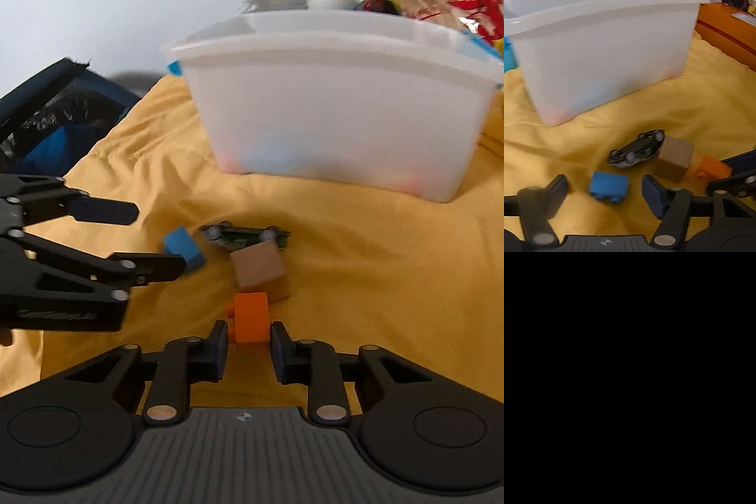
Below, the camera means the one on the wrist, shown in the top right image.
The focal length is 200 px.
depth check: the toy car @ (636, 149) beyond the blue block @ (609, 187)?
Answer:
yes
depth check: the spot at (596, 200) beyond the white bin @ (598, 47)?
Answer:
no
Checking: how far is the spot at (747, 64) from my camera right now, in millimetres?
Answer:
That's 362 millimetres.
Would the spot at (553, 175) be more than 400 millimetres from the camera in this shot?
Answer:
no
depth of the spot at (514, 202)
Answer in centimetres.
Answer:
Roughly 7.9 centimetres.
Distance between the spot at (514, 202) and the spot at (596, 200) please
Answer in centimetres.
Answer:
Estimated: 9.3 centimetres.
